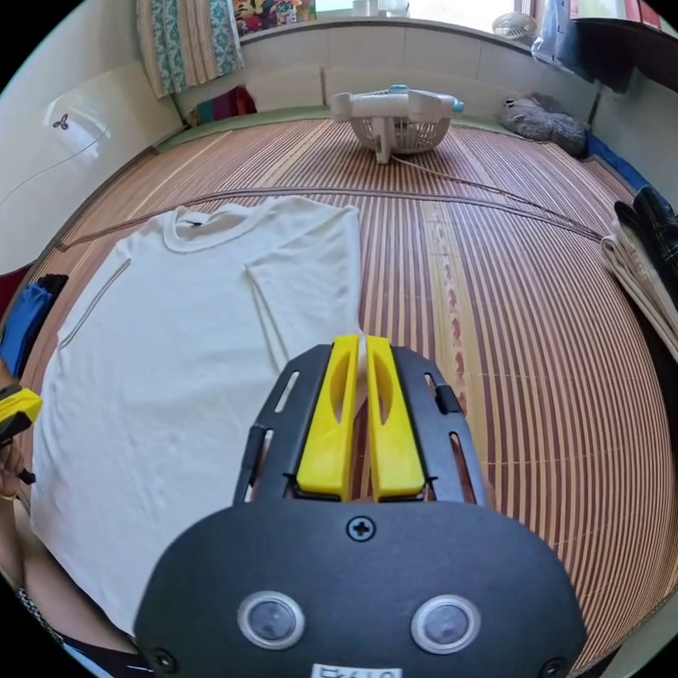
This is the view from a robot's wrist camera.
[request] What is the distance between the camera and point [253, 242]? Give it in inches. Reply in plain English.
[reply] Somewhere near 17.4in.
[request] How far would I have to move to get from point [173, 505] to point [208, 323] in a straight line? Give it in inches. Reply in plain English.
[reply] Roughly 10.8in in a straight line.
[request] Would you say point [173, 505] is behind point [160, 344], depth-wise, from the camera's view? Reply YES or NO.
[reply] NO
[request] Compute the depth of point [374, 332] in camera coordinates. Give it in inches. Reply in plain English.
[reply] Around 13.1in.
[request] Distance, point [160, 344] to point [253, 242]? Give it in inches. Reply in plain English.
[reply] It comes to 10.0in.
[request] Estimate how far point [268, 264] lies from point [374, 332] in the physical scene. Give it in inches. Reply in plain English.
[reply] I'd say 8.6in.
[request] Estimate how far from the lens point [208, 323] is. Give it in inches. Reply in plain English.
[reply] About 14.4in from the camera.
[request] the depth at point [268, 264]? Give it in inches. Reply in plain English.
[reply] It's roughly 15.8in from the lens.
